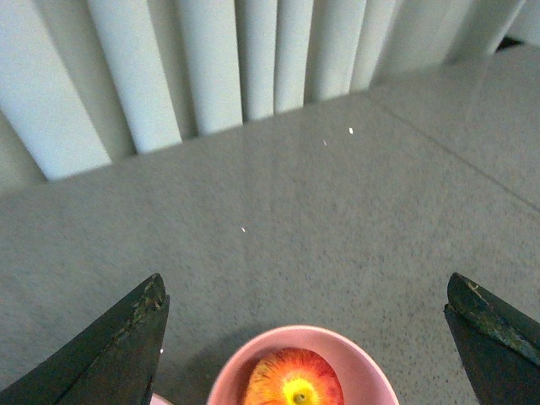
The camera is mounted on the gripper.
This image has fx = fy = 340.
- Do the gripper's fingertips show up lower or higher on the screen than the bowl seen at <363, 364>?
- higher
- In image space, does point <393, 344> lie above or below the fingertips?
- below
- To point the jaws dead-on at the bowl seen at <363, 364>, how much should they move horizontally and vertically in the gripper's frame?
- 5.7 cm right and 14.5 cm down
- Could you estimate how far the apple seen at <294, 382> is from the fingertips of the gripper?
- 15.5 cm
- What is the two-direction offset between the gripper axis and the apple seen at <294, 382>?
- 0.8 cm right and 14.3 cm down
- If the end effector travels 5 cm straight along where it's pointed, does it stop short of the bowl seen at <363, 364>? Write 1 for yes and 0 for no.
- 1
